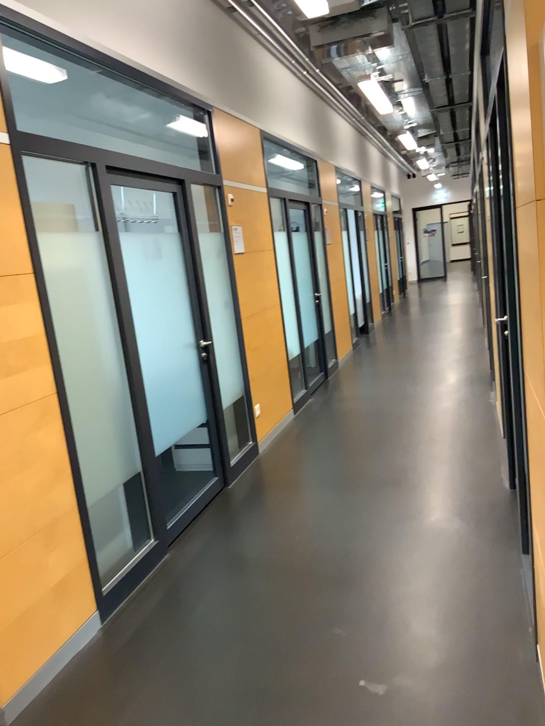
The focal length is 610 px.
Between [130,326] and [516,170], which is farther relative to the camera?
[130,326]

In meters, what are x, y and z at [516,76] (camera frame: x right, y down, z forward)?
(0.62, -0.70, 1.52)

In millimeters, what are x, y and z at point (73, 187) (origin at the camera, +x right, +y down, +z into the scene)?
(-942, -802, 2887)

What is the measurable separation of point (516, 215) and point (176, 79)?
259 centimetres

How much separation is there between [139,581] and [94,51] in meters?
2.60

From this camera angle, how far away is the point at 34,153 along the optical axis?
2.54 m

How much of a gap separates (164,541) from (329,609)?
1.12 m

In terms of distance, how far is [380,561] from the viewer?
9.55 ft

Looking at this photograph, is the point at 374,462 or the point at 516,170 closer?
the point at 516,170

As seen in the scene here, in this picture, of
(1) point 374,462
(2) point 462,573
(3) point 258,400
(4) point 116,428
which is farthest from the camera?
(3) point 258,400

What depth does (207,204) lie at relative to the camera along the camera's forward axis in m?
4.22

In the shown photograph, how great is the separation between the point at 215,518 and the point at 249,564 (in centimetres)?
63

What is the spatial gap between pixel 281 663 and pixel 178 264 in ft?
7.79

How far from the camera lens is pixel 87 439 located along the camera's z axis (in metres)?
2.79

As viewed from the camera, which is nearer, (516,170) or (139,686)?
(516,170)

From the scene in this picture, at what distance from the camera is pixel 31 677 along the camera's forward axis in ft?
7.50

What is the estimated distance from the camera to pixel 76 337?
8.94ft

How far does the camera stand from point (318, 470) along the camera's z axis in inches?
166

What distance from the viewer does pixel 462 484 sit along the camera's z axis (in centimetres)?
366

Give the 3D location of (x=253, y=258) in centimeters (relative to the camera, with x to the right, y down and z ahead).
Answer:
(-15, -77, 478)

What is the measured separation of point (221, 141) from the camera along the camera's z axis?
459 cm

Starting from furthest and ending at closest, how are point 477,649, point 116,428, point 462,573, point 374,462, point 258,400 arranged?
point 258,400
point 374,462
point 116,428
point 462,573
point 477,649

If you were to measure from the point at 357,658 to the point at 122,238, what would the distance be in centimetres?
222
